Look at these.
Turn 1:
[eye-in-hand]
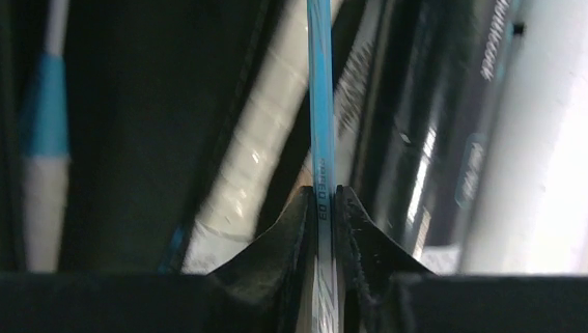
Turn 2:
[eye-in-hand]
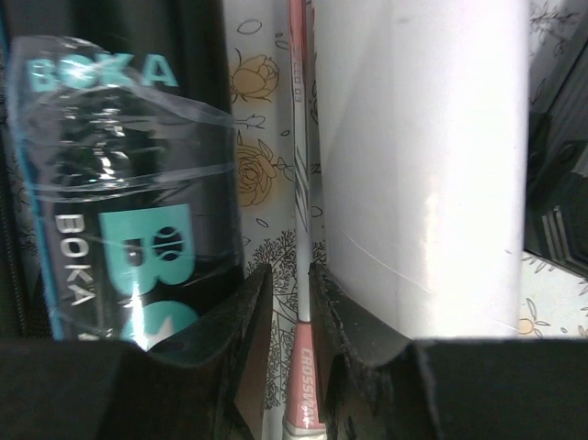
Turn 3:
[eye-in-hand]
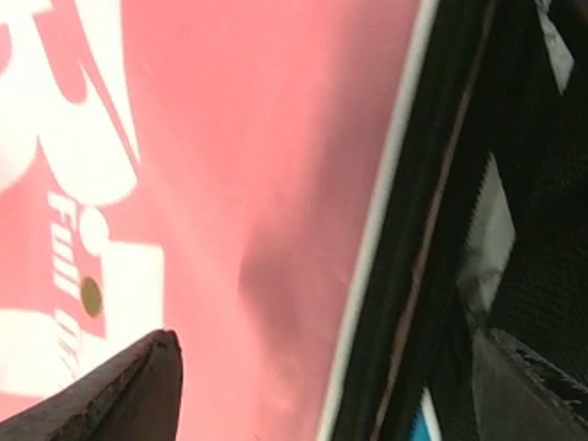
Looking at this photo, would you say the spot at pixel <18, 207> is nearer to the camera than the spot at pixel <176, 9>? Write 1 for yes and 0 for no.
0

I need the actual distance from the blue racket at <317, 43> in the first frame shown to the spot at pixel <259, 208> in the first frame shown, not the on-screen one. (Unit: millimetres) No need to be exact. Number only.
132

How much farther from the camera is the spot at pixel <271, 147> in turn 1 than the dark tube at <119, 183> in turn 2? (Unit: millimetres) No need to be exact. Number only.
133

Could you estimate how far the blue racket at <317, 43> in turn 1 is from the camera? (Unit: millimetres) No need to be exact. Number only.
123

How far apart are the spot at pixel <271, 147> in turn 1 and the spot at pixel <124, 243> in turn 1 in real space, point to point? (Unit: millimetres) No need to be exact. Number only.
92

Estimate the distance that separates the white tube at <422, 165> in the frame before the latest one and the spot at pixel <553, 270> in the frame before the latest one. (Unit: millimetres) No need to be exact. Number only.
115

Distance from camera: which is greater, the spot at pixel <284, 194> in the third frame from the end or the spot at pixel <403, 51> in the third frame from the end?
spot at pixel <284, 194> in the third frame from the end

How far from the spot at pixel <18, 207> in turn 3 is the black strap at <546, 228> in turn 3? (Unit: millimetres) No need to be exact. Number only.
157

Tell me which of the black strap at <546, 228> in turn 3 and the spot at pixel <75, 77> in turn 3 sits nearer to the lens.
black strap at <546, 228> in turn 3

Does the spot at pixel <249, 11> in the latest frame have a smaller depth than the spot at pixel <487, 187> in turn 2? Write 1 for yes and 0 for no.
0

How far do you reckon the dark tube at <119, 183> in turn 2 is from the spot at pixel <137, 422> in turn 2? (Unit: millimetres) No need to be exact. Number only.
79

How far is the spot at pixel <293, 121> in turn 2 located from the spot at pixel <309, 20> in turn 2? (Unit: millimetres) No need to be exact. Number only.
34

